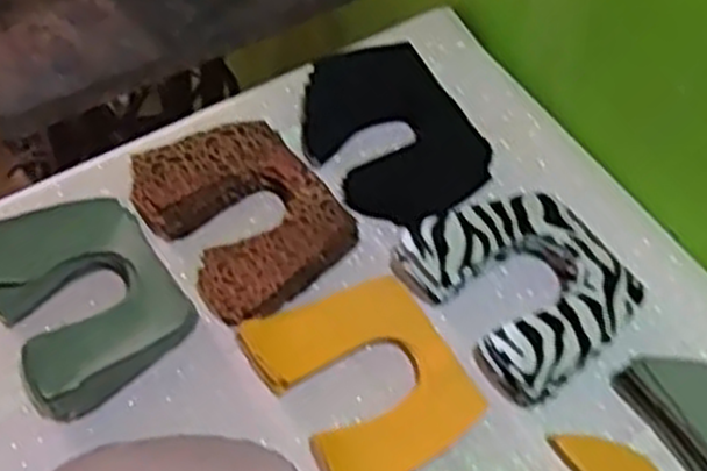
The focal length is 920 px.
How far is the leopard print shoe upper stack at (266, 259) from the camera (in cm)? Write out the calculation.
Opposite edges: (186, 136), (303, 292)
True size ≈ 15.4 cm
Size in pixels = √((303 − 186)² + (292 − 136)²) = 195 px
Depth = focal length × true size ÷ size in pixels = 920 × 15.4 ÷ 195 = 72.7 cm
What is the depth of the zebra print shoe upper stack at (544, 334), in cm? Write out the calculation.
Opposite edges: (423, 218), (570, 379)
True size ≈ 16.4 cm
Size in pixels = √((570 − 423)² + (379 − 218)²) = 218 px
Depth = focal length × true size ÷ size in pixels = 920 × 16.4 ÷ 218 = 69.2 cm
